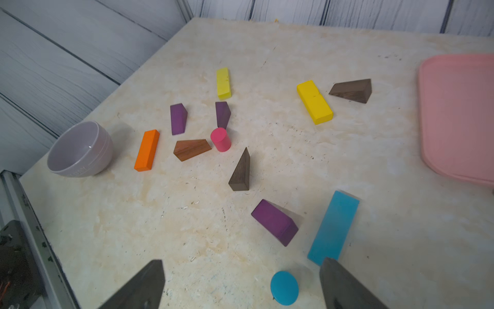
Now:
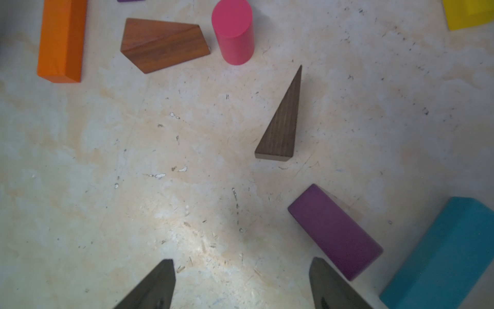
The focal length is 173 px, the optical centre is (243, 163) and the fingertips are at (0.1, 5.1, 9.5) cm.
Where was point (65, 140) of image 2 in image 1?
[139, 197]
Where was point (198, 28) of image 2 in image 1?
[205, 140]
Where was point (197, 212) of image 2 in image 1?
[203, 223]
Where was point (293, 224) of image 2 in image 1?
[255, 222]
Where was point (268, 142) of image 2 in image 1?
[233, 178]
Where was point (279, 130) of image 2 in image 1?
[238, 172]
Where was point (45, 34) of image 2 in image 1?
[140, 152]
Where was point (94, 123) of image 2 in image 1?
[154, 187]
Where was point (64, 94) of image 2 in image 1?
[142, 176]
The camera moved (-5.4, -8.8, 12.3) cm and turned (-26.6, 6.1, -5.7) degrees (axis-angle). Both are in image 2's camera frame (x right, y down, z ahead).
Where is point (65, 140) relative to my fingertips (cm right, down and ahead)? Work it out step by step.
Match in image 1: (139, 197)
Lens distortion: small
With the camera's turn undone = (139, 197) rotated by (26.6, -6.1, 5.7) degrees = (109, 102)
Shift in x = 109 - 65 = 44 px
Pixels from centre = 109 - 243 = -134 px
Depth = (focal length × move right - pixels from centre × move ahead) / shift = (173 × (-5.4) - (-134) × 12.3) / 44 = (-934.2 - (-1648.2)) / 44 = 714 / 44 = 16.2 cm
Right of the camera = (x - centre x) × depth / focal length = (65 - 243) × 16.2 / 173 = -16.7 cm
Down from the camera = (y - centre y) × depth / focal length = (140 - 163) × 16.2 / 173 = -2.2 cm
From the fingertips = (right, down, depth) - fingertips = (-16.7, -2.2, 16.2) - (0.1, 5.1, 9.5) = (-16.8, -7.3, 6.7) cm
If I closed now, would that point be between the fingertips? no
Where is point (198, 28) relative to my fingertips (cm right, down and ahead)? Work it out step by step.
Match in image 1: (205, 140)
Lens distortion: small, but non-square pixels can throw off triangulation
Depth by eye ≈ 13.1 cm
Right of the camera ≈ -3.4 cm
Down from the camera ≈ -9.5 cm
From the fingertips = (right, down, depth) - fingertips = (-3.4, -9.5, 13.1) - (0.1, 5.1, 9.5) = (-3.5, -14.6, 3.6) cm
If I closed now, would that point be between the fingertips? no
